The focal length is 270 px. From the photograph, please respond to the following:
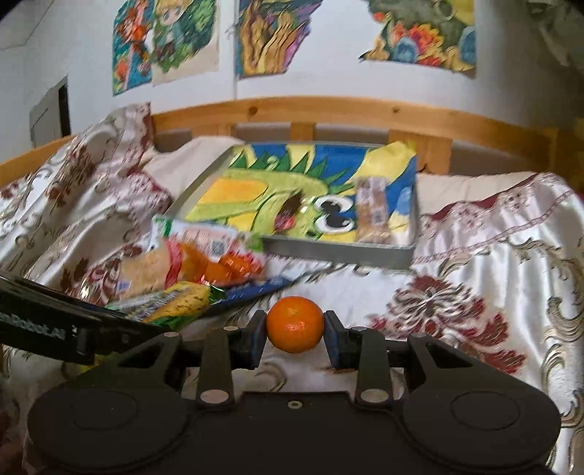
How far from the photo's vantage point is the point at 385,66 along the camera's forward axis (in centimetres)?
41.9

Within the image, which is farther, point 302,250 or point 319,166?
point 319,166

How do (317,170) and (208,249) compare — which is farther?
(317,170)

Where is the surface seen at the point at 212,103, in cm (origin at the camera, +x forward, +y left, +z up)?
(52.5, 18.6, 33.1)

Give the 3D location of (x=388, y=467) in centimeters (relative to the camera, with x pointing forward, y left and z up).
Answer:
(3.5, -1.6, -3.8)

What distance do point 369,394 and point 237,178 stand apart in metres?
0.474

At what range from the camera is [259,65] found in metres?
0.504

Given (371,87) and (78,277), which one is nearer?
(78,277)

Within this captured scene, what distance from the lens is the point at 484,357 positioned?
15.0cm

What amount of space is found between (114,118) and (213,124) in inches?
9.69

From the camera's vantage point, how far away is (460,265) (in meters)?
0.249

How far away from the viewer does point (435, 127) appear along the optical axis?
386mm

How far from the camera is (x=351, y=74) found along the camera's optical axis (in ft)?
1.486

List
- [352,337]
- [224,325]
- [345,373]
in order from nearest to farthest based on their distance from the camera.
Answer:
[352,337], [345,373], [224,325]

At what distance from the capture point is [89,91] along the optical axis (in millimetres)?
729

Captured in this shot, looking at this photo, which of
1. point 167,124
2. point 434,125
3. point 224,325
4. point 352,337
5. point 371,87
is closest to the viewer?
point 352,337

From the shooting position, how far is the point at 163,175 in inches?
18.18

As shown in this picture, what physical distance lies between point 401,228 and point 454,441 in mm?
304

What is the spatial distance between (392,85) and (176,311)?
1.722 ft

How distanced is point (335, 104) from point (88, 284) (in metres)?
0.484

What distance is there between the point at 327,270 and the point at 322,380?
139 mm

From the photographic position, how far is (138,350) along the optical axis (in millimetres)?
76

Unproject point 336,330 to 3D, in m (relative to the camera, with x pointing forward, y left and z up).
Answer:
(0.108, -0.017, -0.032)
